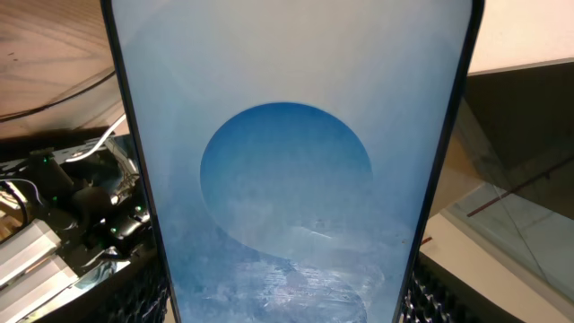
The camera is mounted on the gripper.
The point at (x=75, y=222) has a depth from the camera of 44 centimetres.
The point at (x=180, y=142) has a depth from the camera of 7 centimetres.
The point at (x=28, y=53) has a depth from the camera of 28 centimetres.
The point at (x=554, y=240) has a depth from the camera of 217 centimetres.
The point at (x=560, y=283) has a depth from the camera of 235 centimetres.
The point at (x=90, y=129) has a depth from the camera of 57 centimetres.
